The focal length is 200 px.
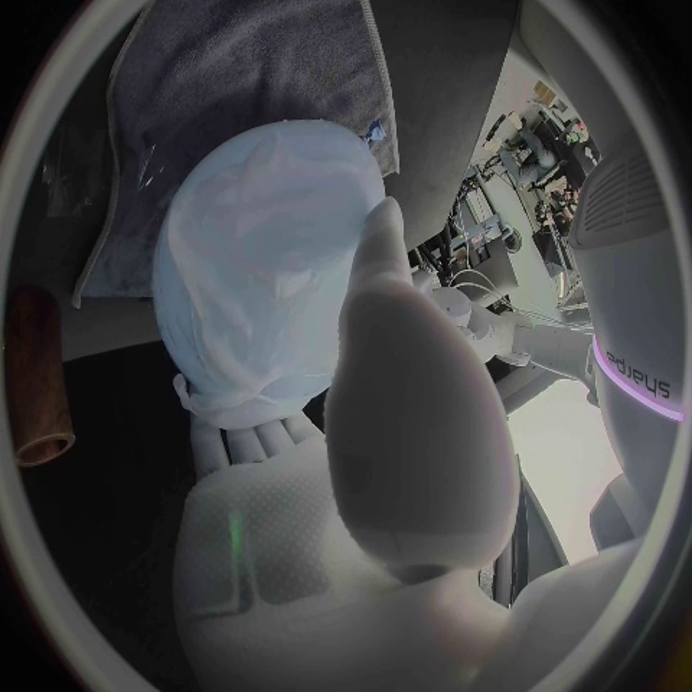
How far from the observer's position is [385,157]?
0.21 metres

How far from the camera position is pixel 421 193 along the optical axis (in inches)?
12.99

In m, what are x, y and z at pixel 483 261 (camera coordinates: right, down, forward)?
(0.901, -0.430, 0.996)

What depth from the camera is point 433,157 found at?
0.777ft

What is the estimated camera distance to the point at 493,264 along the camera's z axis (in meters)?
0.95

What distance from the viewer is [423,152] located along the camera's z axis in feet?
0.72

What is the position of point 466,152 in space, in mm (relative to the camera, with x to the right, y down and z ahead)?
(220, -274, 235)

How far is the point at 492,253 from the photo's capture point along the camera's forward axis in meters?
0.96

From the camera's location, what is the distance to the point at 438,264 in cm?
78.3

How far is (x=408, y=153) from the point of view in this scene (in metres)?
0.22

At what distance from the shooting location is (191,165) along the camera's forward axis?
0.10 meters
